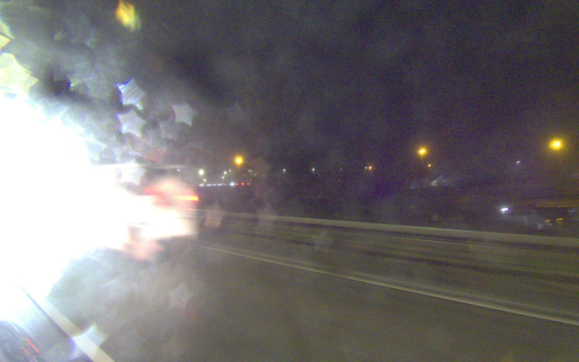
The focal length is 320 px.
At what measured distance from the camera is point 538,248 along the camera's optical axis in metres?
4.22

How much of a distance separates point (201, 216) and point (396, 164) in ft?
25.1

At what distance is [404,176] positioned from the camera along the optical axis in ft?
38.3

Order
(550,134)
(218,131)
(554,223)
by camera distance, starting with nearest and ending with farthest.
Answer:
(218,131) → (554,223) → (550,134)

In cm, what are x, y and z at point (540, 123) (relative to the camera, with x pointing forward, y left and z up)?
(1080, -822, 182)

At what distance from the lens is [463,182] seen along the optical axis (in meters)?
12.8

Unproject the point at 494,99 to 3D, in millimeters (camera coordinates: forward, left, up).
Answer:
(11775, -7342, 2839)

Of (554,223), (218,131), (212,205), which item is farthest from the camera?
(554,223)

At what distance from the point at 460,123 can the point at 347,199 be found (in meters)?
5.35

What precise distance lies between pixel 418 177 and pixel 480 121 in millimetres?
3002

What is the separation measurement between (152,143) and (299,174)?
10679 millimetres

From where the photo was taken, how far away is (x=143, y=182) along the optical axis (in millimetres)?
5368

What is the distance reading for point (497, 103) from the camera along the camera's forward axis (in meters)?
11.7

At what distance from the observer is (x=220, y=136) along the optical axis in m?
2.49

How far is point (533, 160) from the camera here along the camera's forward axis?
39.9 feet

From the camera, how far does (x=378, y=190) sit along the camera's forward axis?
1147 centimetres

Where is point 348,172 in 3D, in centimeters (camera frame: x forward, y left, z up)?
(1268, -231, 31)

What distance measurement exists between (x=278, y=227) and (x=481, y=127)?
9.52m

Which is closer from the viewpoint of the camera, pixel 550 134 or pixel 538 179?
pixel 538 179

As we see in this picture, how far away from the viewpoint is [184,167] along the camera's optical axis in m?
5.97

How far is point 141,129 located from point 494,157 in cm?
1153

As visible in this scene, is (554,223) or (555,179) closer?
(554,223)

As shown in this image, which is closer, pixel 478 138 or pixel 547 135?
pixel 547 135
